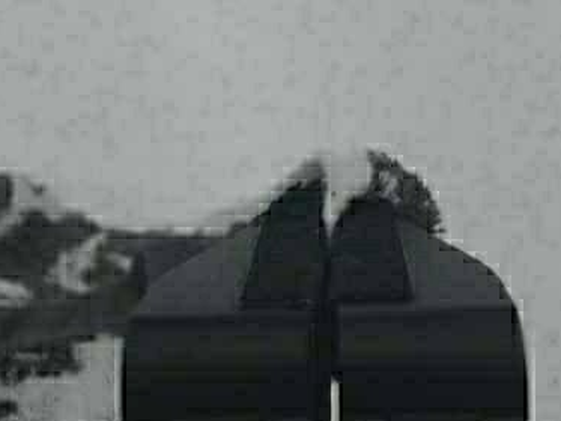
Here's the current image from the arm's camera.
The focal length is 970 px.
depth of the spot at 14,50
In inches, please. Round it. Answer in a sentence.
From the viewpoint of this photo, the spot at 14,50 is 13 in away.
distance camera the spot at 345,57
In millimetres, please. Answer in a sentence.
The z-distance from the camera to the spot at 345,57 is 322 mm.
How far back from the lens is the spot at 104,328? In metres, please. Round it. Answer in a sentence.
Looking through the camera, the spot at 104,328 is about 0.27 m away.
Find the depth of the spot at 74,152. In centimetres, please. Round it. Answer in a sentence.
Looking through the camera, the spot at 74,152 is about 31 cm away.
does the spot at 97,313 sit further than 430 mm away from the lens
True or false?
false
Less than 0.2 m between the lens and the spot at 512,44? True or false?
false
